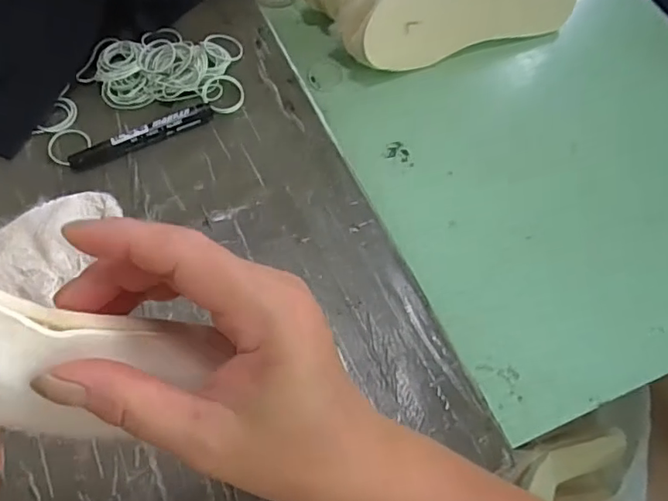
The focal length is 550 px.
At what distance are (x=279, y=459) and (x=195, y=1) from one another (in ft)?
1.858

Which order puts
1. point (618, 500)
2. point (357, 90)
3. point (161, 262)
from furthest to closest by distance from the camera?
point (618, 500), point (357, 90), point (161, 262)

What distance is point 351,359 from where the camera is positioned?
45.0 cm

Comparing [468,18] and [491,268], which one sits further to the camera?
[468,18]

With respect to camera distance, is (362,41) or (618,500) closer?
(362,41)

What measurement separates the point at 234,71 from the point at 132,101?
0.353 feet

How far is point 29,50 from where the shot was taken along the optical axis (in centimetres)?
54.5

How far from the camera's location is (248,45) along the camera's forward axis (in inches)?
22.79

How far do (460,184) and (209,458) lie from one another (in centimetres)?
45.5

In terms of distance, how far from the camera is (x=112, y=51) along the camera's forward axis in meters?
0.562

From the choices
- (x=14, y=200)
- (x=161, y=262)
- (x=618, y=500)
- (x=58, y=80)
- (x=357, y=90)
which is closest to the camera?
(x=161, y=262)

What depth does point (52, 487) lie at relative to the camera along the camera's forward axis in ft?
1.278

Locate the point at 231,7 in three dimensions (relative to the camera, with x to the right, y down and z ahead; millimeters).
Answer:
(-114, -269, 604)

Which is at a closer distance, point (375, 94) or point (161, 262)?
point (161, 262)

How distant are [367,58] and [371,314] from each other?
28.8 cm

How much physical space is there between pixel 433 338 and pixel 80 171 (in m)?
0.359

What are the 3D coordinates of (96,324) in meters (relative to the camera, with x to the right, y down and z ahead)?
(-0.087, 0.027, 0.194)

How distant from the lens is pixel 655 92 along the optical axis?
2.084 ft

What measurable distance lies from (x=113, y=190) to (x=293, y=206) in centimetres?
17.0

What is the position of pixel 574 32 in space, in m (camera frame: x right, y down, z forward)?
(0.299, -0.273, 0.721)

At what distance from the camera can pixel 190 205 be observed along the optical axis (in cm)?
50.0

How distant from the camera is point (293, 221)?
501 mm

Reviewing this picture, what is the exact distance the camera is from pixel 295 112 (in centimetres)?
54.5
